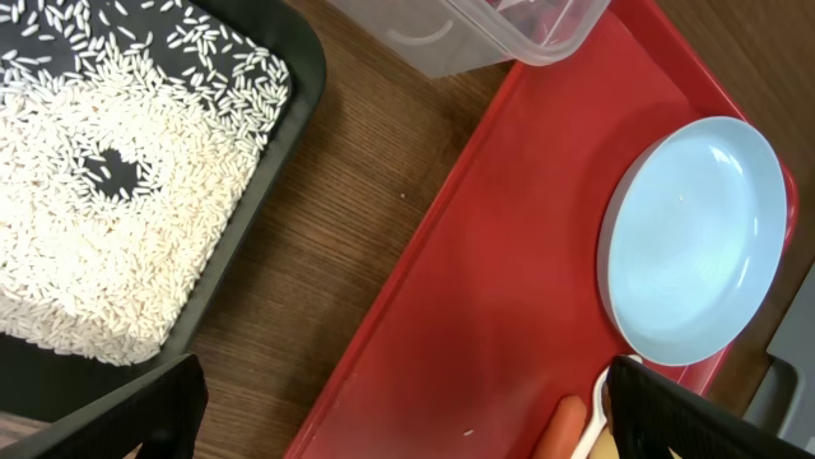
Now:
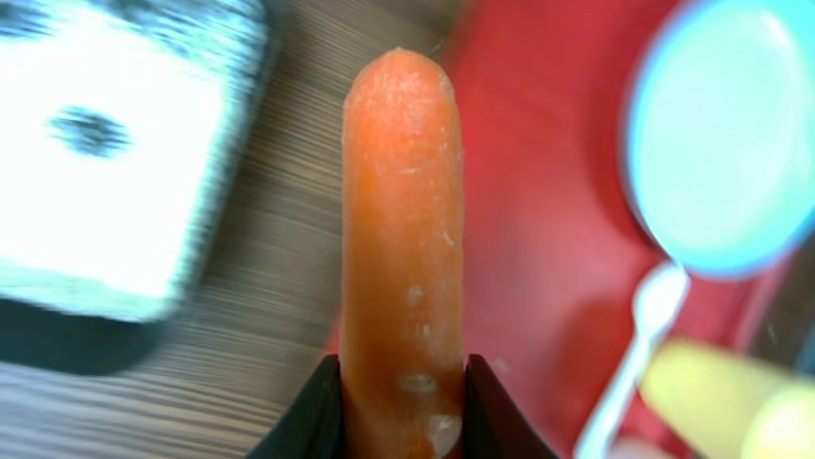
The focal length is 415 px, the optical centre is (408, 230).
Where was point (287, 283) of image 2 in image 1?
[279, 339]
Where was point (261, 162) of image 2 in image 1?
[278, 223]
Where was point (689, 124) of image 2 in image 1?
[659, 232]
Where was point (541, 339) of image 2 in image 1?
[508, 415]
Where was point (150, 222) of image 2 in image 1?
[159, 267]
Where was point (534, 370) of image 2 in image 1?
[497, 443]
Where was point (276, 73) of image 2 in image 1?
[306, 142]
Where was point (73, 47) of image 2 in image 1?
[118, 94]
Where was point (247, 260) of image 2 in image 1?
[245, 313]
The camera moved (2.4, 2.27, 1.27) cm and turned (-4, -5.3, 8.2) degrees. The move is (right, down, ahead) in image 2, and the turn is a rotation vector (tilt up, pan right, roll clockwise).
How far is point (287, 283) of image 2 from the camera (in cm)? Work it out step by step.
Same point in image 1: (279, 339)
Lens distortion: small
With the camera's turn undone = (279, 339) rotated by (4, 5.3, -8.2) degrees = (336, 320)
Parallax in x = 336 - 287 = 49 px
Pixels from centre = 336 - 408 = -72 px
Depth = (focal length * move right - pixels from centre * move ahead) / parallax = (415 * 2.4 - (-72) * 1.27) / 49 = (996 - (-91.44)) / 49 = 1087.44 / 49 = 22.2 cm
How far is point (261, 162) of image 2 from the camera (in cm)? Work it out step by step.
Same point in image 1: (278, 223)
Lens distortion: small
With the camera's turn undone = (278, 223) rotated by (4, 5.3, -8.2) degrees = (317, 210)
Parallax in x = 317 - 261 = 56 px
Pixels from centre = 317 - 408 = -91 px
Depth = (focal length * move right - pixels from centre * move ahead) / parallax = (415 * 2.4 - (-91) * 1.27) / 56 = (996 - (-115.57)) / 56 = 1111.57 / 56 = 19.8 cm
